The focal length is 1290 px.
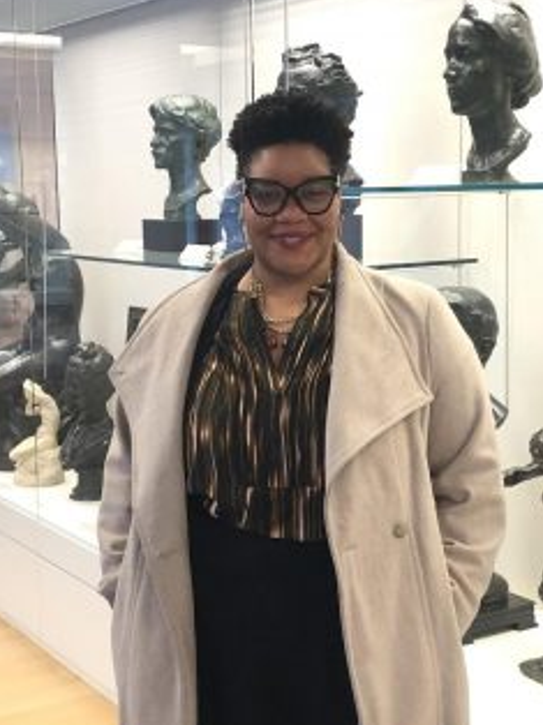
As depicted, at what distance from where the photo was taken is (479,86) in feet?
8.76

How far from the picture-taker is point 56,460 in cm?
443

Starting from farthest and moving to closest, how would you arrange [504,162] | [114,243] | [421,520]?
1. [114,243]
2. [504,162]
3. [421,520]

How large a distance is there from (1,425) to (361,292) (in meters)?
3.33

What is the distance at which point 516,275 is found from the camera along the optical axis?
2.93 meters

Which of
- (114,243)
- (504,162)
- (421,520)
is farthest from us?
(114,243)

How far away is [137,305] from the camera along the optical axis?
13.0ft

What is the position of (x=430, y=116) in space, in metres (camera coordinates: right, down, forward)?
(0.36, -0.56, 2.96)

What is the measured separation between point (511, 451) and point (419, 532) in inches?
55.1

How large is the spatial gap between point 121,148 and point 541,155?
1718mm

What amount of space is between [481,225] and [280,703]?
1532 mm

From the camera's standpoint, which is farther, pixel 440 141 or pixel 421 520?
pixel 440 141

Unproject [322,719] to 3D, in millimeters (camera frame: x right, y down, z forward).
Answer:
(66, 466, 1661)

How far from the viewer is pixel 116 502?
185cm

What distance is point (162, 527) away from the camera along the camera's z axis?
66.1 inches

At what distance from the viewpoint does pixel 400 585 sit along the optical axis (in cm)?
162

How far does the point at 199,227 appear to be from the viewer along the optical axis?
12.0 feet

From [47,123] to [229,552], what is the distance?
2.90m

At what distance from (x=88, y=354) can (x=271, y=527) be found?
2.74 m

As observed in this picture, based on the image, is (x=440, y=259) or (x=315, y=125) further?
(x=440, y=259)

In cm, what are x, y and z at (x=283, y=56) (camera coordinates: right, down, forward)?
(3, -71, 305)

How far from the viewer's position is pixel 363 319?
5.43ft

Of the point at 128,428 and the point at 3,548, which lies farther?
the point at 3,548
